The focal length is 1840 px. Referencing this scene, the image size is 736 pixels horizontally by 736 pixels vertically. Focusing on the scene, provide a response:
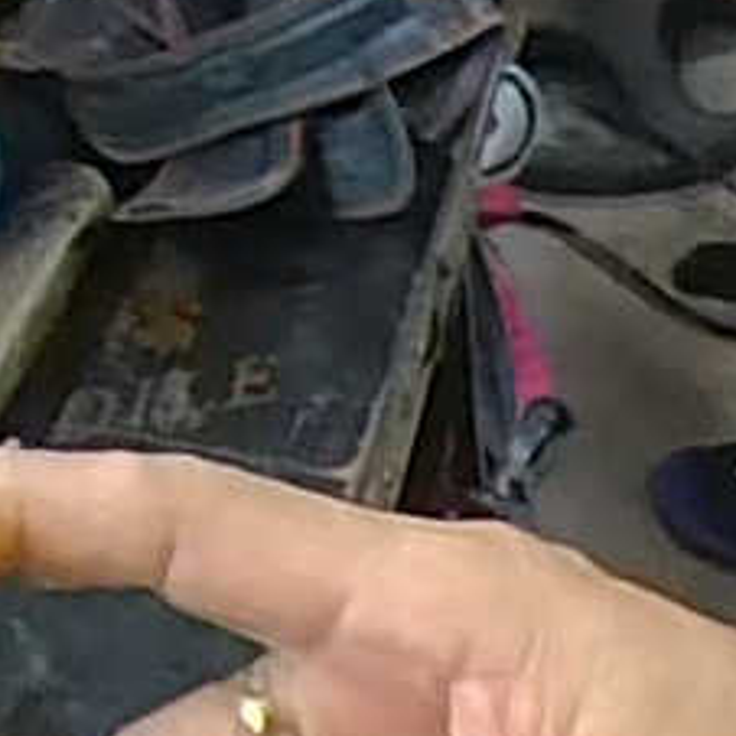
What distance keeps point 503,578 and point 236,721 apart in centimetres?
4.3

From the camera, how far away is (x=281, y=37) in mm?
469

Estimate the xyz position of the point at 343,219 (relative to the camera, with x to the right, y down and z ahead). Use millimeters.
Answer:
(-6, -36, 444)

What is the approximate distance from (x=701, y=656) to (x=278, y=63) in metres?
0.259

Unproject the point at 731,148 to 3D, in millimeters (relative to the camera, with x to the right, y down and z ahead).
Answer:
(325, -196, 1618)

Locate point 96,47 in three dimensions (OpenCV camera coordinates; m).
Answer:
(-0.070, -0.083, 0.476)

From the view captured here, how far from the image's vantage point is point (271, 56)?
46.8cm

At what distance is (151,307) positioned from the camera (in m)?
0.435

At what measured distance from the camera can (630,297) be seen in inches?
57.65

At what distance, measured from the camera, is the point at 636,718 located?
9.27 inches

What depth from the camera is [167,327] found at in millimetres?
430

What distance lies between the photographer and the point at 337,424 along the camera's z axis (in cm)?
40.9

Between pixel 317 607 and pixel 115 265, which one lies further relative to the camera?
pixel 115 265

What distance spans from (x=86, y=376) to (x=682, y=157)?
1236 millimetres

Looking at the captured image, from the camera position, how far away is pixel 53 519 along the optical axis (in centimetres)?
23.7

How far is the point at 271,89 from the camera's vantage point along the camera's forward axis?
46.3 centimetres

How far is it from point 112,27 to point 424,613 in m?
0.278

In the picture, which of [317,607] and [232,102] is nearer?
[317,607]

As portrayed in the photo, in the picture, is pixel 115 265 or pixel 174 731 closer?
pixel 174 731

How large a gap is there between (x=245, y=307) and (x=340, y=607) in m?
0.199

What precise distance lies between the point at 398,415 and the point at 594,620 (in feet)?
0.729
